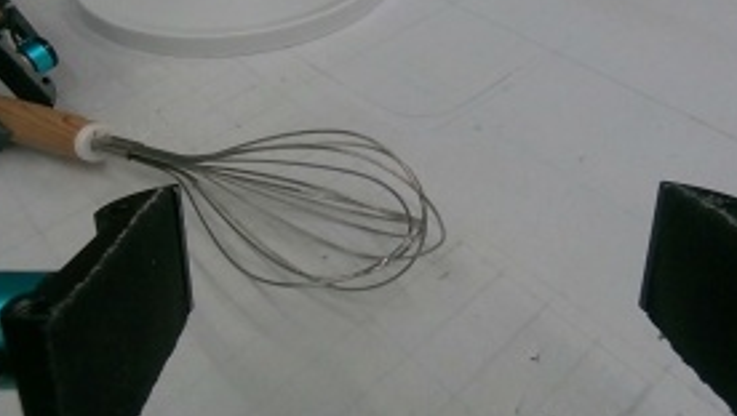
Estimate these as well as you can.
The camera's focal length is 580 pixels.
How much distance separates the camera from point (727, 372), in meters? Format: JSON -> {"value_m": 0.08}
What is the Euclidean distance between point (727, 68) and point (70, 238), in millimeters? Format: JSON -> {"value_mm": 316}
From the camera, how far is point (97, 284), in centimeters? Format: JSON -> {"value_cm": 7}
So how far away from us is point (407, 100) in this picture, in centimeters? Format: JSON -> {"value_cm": 28}
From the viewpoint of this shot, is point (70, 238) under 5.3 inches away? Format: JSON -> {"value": false}
